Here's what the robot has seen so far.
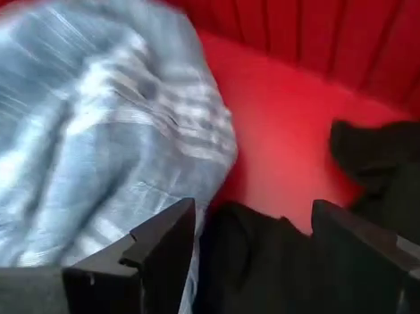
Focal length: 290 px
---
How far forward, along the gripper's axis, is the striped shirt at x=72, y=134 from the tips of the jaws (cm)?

~8.2 cm

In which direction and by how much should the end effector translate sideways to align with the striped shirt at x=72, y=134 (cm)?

left: 10.8 cm

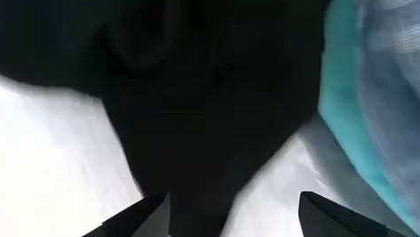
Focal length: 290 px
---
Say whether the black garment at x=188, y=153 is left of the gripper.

yep

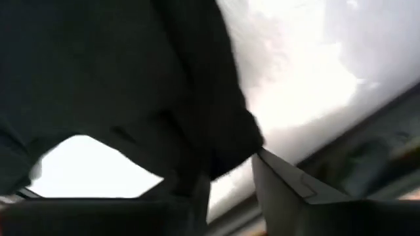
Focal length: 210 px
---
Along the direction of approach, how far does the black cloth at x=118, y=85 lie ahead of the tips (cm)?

~3.7 cm

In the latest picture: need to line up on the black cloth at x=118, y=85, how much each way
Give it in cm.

left: 6.9 cm; up: 2.8 cm

